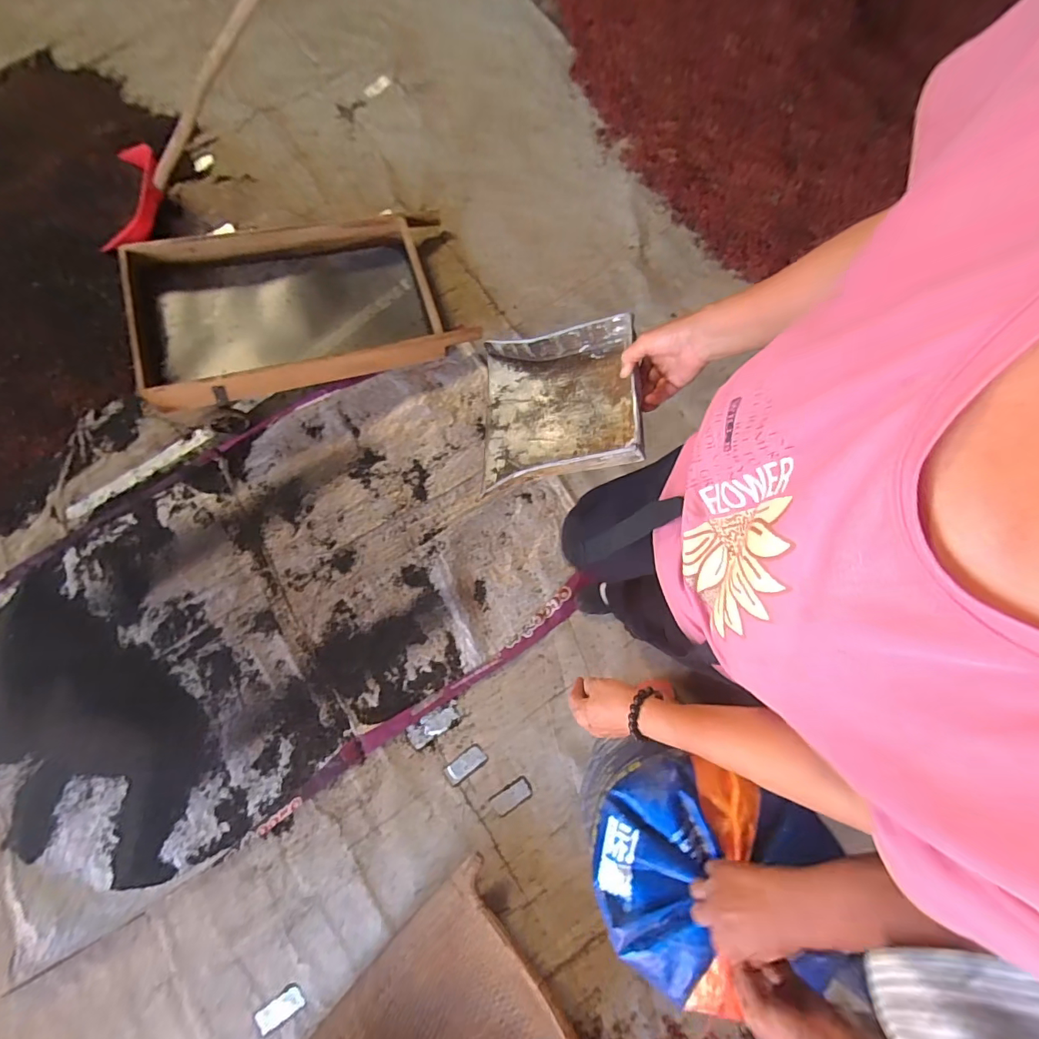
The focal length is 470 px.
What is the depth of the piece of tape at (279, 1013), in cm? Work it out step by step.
Edges: (256, 1028), (302, 991)
True span: about 14.1 cm
Span in the image = sqrt((302 - 256)^2 + (1028 - 991)^2) = 59 px
Depth = focal length * true span / span in the image = 470 * 14.1 / 59 = 112.3 cm
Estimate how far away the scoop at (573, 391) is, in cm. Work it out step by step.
Edges: (630, 314), (485, 492)
True span: about 32.1 cm
Span in the image = sqrt((630 - 485)^2 + (492 - 314)^2) = 230 px
Depth = focal length * true span / span in the image = 470 * 32.1 / 230 = 65.6 cm
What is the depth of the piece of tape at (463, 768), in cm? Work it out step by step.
Edges: (447, 781), (483, 751)
True span: about 12.3 cm
Span in the image = sqrt((483 - 447)^2 + (781 - 751)^2) = 47 px
Depth = focal length * true span / span in the image = 470 * 12.3 / 47 = 123.0 cm
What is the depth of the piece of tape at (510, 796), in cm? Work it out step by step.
Edges: (492, 811), (530, 783)
True span: about 12.2 cm
Span in the image = sqrt((530 - 492)^2 + (811 - 783)^2) = 47 px
Depth = focal length * true span / span in the image = 470 * 12.2 / 47 = 122.0 cm
